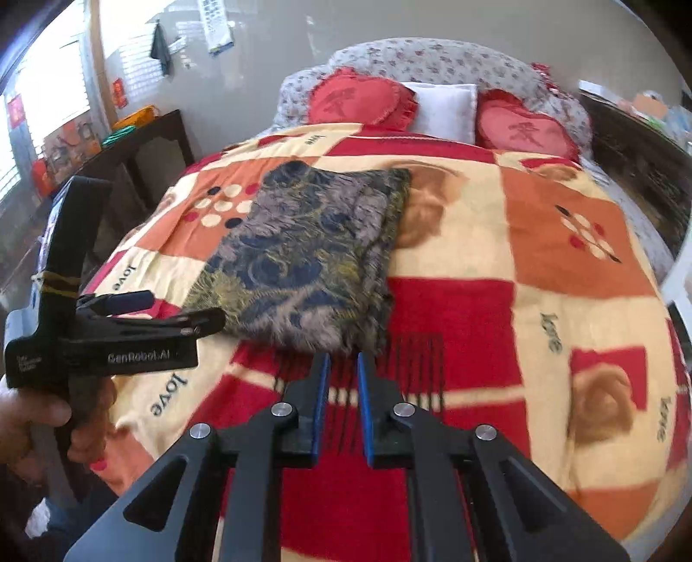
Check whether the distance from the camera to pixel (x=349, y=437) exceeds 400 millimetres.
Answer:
no
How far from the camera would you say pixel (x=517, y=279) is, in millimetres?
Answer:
Close to 266 millimetres.
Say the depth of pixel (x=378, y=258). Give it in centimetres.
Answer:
Looks like 29.1 centimetres.
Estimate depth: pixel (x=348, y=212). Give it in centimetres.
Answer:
Roughly 34.9 centimetres from the viewpoint.
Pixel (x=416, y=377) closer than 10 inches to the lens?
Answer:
yes
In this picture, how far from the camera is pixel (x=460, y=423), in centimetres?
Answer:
It's about 18.1 centimetres away.
